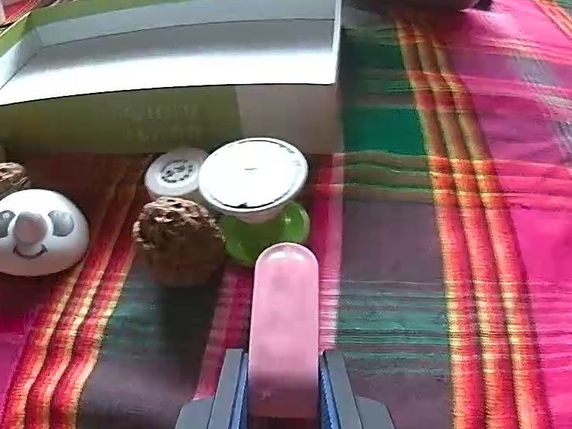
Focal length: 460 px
From the image, estimate how long the pink tube seen at [285, 314] really is. (Unit: centimeters)
Answer:
4.6 cm
Ignore everything else; how wide is the pink tube seen at [285, 314] (centimeters)?
Answer:
1.7 cm
Which sits closer to the camera, the plaid tabletop seen at [539, 228] or the pink tube seen at [285, 314], in this frame?
Answer:
the pink tube
